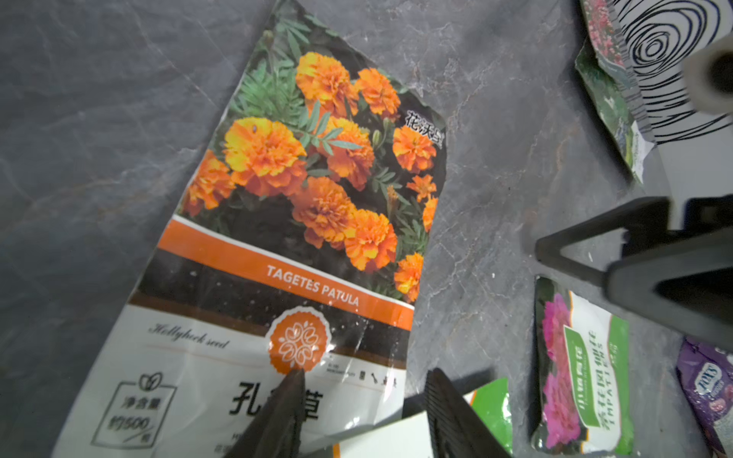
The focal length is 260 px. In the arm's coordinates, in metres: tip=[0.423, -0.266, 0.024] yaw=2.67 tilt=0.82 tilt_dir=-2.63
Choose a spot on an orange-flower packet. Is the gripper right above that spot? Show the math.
Orange-flower packet: at (302, 221)
Where the gripper would land: (346, 366)
Offset right in the picture ≈ -0.021 m
Offset up in the picture ≈ 0.055 m
Picture right, in the arm's axes = (cos(yaw), sin(yaw)) = (cos(2.67), sin(2.67)) = (-0.891, 0.454)
Picture up, in the arm's axes = (-sin(yaw), cos(yaw)) = (-0.454, -0.891)
Move = offset right · picture right + offset up · picture up = -0.021 · (-0.891, 0.454) + 0.055 · (-0.454, -0.891) = (-0.006, -0.059) m
Target = tip + move = (0.423, -0.266) + (-0.006, -0.059) = (0.417, -0.325) m
Distance to move = √((-0.006)² + (-0.059)²) = 0.059 m
Lined up (within 0.02 m)? 0.059 ≥ 0.02, so no
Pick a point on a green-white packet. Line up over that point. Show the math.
Green-white packet: at (583, 377)
Where the gripper would land: (346, 366)
Offset right in the picture ≈ 0.193 m
Offset up in the picture ≈ -0.033 m
Picture right, in the arm's axes = (cos(yaw), sin(yaw)) = (cos(2.67), sin(2.67)) = (-0.891, 0.454)
Picture up, in the arm's axes = (-sin(yaw), cos(yaw)) = (-0.454, -0.891)
Move = offset right · picture right + offset up · picture up = 0.193 · (-0.891, 0.454) + (-0.033) · (-0.454, -0.891) = (-0.157, 0.117) m
Target = tip + move = (0.423, -0.266) + (-0.157, 0.117) = (0.266, -0.149) m
Distance to move = √((-0.157)² + 0.117²) = 0.196 m
Lined up already (within 0.02 m)? 0.196 ≥ 0.02, so no
